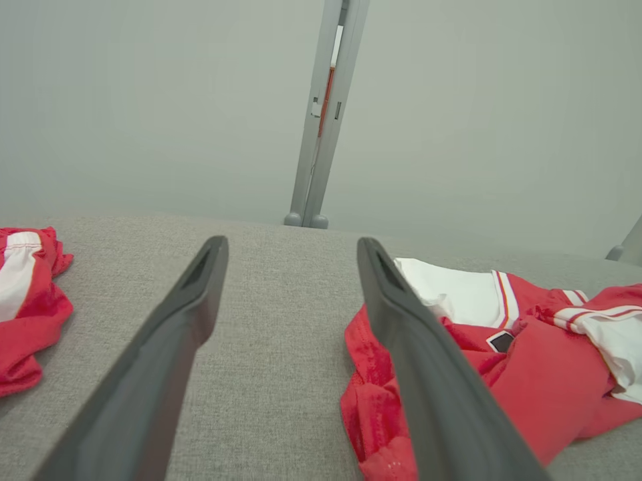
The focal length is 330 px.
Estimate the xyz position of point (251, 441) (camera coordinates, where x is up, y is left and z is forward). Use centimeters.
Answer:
(-11.8, 4.1, 19.0)

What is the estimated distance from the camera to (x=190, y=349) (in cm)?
7.2

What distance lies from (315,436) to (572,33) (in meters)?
0.90

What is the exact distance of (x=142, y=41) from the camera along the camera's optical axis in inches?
20.91

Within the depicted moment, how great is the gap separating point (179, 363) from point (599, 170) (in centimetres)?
112.0

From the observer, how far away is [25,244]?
0.23 m

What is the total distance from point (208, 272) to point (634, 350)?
336mm

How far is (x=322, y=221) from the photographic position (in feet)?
2.61

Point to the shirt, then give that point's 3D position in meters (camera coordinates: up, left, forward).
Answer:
[529, 374], at (-0.081, -0.126, 0.212)

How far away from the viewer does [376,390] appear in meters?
0.19

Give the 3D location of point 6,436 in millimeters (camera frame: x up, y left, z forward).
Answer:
(-110, 173, 156)

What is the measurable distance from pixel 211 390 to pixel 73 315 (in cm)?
12.8

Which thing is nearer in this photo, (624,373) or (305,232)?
(624,373)

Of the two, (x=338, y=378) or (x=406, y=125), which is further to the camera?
(x=406, y=125)

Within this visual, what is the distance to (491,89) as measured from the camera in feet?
2.34

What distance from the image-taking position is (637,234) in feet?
3.43

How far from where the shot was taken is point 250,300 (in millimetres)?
287

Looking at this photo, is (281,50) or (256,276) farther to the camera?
(281,50)
